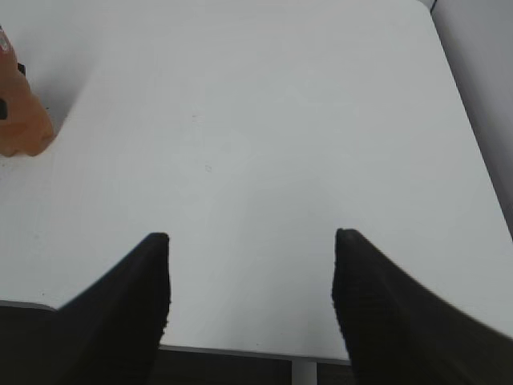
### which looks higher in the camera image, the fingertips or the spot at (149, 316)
the fingertips

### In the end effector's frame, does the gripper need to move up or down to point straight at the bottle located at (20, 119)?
down

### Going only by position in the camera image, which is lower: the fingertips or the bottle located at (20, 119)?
the fingertips

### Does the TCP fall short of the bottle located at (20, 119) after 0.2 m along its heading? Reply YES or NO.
YES

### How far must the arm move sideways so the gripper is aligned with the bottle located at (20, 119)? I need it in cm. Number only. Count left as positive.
22.3

